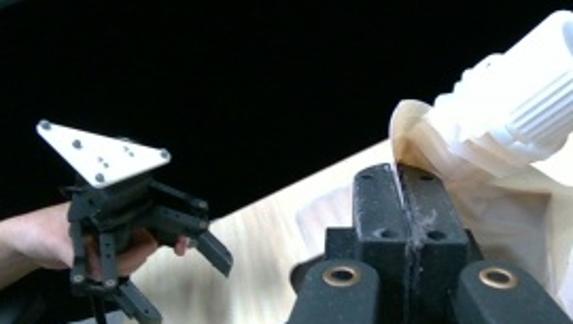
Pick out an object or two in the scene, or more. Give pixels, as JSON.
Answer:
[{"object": "white screw cap", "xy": [544, 77]}]

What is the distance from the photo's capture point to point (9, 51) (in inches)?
40.08

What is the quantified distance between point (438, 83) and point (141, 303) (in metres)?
1.028

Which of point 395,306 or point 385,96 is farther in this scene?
point 385,96

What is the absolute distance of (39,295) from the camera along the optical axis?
0.466 m

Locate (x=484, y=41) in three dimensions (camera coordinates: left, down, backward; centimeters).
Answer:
(-52.5, -32.1, -116.4)

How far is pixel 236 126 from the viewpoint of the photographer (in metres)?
1.156

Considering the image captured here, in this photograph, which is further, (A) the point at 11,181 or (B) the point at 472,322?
(A) the point at 11,181

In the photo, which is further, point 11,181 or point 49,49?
point 11,181

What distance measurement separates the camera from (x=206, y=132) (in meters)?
1.151

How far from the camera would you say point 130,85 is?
1085 mm

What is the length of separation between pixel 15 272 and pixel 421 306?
0.473 metres

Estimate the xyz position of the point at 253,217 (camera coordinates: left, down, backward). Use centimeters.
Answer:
(3.7, 6.7, -57.0)

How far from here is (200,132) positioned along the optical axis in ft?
3.771

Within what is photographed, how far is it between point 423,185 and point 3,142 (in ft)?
3.951

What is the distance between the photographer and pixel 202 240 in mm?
421

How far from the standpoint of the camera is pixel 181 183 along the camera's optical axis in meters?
1.195

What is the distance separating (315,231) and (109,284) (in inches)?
6.21
